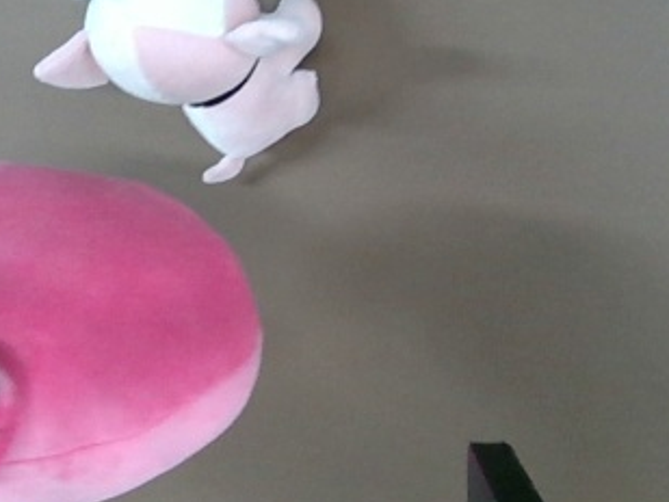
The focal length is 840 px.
the point at (139,405) camera depth (meters): 0.34
the point at (403,423) depth (meters): 0.63
the point at (390,418) distance to camera (meters): 0.63
dist the point at (200,351) to the point at (403,423) (meters): 0.30
which farther the point at (566,243) vs the point at (200,351): point at (566,243)
